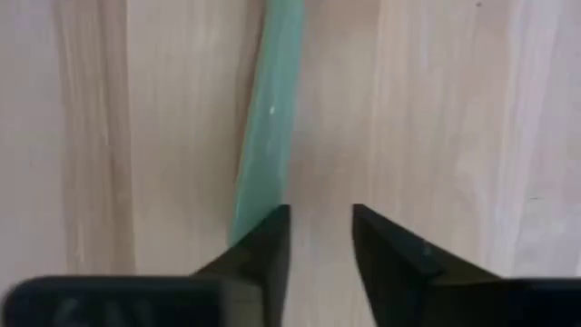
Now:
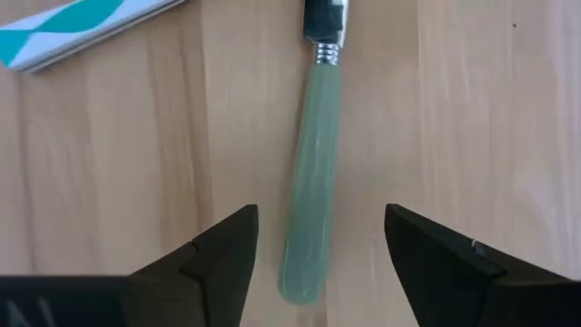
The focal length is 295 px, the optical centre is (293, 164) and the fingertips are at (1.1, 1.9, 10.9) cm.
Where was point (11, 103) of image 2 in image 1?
out of view
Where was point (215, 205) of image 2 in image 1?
[133, 177]
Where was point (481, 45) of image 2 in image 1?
[444, 20]
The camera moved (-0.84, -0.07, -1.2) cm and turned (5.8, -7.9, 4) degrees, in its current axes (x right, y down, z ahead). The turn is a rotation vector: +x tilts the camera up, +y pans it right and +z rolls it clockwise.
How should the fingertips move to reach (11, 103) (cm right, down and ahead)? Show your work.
In image 1: out of view, so can't triangulate
Depth by eye ≈ 11.3 cm
Right of the camera = (x - centre x) * depth / focal length = (11 - 293) * 11.3 / 295 = -10.8 cm
Down from the camera = (y - centre y) * depth / focal length = (103 - 164) * 11.3 / 295 = -2.3 cm
From the fingertips = (right, down, depth) - fingertips = (-10.8, -2.3, 11.3) - (1.1, 1.9, 10.9) = (-11.9, -4.2, 0.4) cm
Between the fingers? no
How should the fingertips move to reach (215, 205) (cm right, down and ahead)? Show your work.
In image 1: (133, 177)
Lens distortion: small
With the camera's turn undone = (133, 177) rotated by (-5.8, 7.9, -4) degrees = (183, 215)
Disparity in x = 183 - 215 = -32 px
Pixels from centre = 183 - 293 = -110 px
Depth = (focal length * move right - pixels from centre * move ahead) / disparity = (295 * (-0.84) - (-110) * (-1.2)) / (-32) = (-247.8 - 132) / (-32) = -379.8 / (-32) = 11.9 cm
Right of the camera = (x - centre x) * depth / focal length = (215 - 293) * 11.9 / 295 = -3.1 cm
Down from the camera = (y - centre y) * depth / focal length = (205 - 164) * 11.9 / 295 = 1.7 cm
From the fingertips = (right, down, depth) - fingertips = (-3.1, 1.7, 11.9) - (1.1, 1.9, 10.9) = (-4.2, -0.2, 1.0) cm
Between the fingers? maybe
